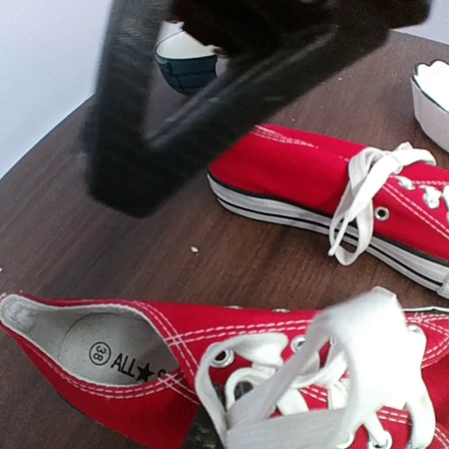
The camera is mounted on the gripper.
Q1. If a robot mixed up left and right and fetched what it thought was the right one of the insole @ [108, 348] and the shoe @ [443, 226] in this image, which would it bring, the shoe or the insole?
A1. the insole

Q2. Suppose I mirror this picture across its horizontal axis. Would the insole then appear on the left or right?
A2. left

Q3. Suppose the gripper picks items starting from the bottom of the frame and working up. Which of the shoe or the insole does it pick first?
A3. the insole

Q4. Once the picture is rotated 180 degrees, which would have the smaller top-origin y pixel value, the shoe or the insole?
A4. the insole

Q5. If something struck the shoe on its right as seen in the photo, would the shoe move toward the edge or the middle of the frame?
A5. the middle

